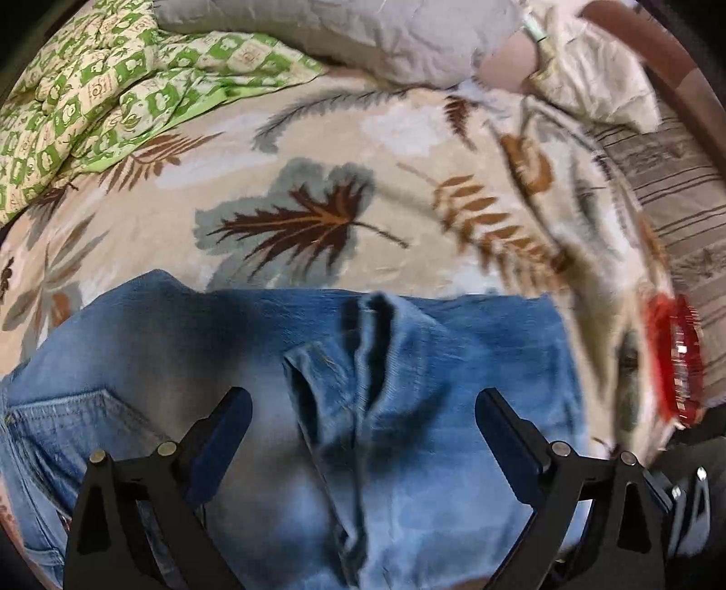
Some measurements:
Give the depth of the point at (x=384, y=218) relative to the camera. 20.3 centimeters
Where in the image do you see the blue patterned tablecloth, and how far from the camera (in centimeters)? I'd need a view that shows the blue patterned tablecloth, and this one doesn't.
Range to the leaf-patterned bed cover at (x=318, y=159)? 21.5 centimeters
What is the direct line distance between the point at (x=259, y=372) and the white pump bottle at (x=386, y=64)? I can't tell, because I don't see any white pump bottle.
